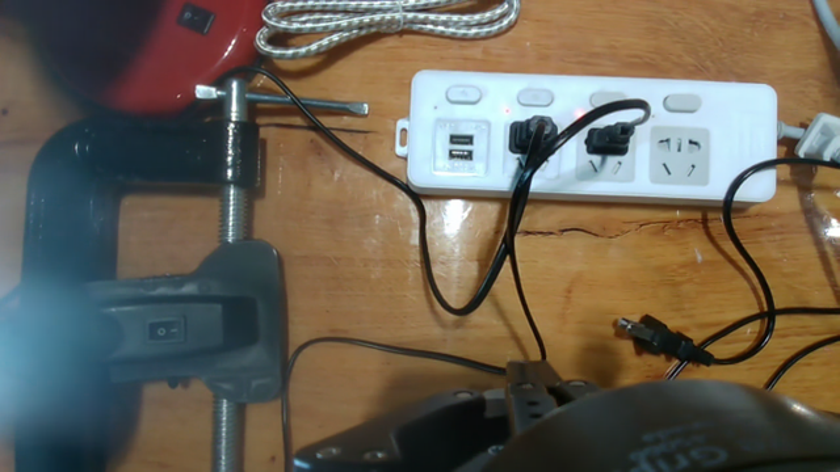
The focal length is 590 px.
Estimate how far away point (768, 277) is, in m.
0.371
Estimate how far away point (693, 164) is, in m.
0.344
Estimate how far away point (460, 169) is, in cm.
34.8
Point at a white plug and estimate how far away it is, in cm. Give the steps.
Pixel: (818, 146)
Edge pixels: (817, 116), (817, 157)
Size in pixels = 157 - 116 = 41 px
Actual size ≈ 2.5 cm
Depth = focal length × actual size / size in pixels = 590 × 2.5 / 41 = 36.0 cm
